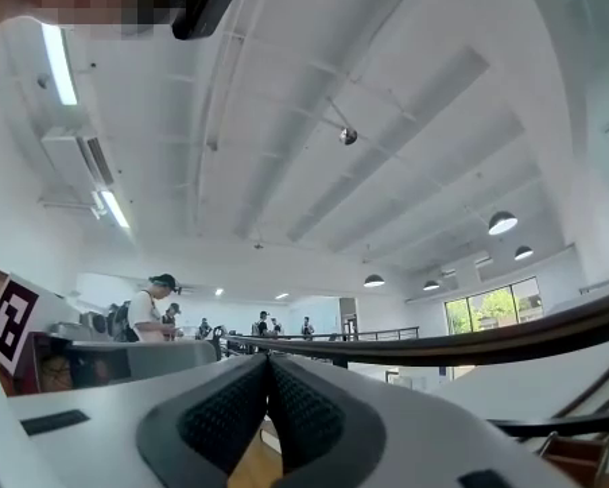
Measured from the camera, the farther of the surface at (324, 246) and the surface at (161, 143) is the surface at (324, 246).
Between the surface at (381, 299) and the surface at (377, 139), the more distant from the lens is the surface at (381, 299).
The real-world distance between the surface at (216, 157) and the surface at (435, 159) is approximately 12.9 ft.
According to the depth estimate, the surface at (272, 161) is 10.4 ft from the camera.
